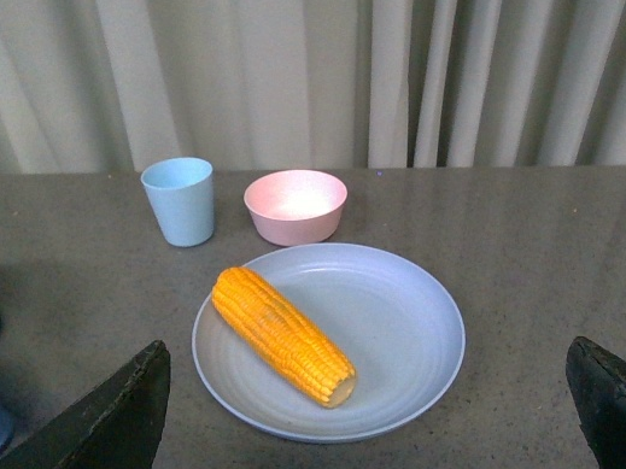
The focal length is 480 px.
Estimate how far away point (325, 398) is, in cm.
34.5
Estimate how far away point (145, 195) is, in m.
0.666
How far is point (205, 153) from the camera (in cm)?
73.5
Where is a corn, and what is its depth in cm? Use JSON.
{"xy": [285, 338], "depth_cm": 36.9}
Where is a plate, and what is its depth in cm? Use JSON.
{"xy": [379, 305], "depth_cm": 45.7}
